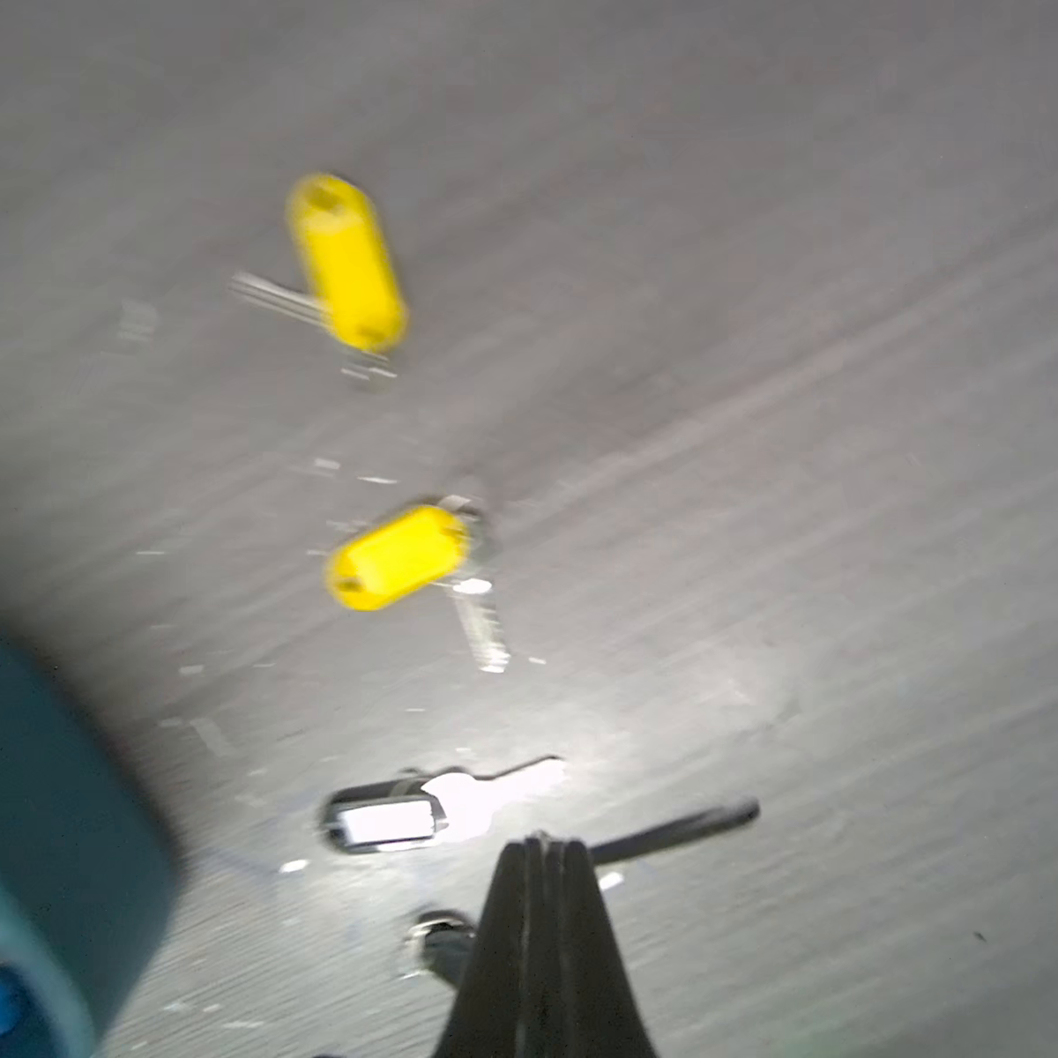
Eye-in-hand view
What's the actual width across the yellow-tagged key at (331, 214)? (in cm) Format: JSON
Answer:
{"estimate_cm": 2.5}
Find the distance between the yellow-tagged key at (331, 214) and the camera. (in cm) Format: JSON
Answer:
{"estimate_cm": 18.5}
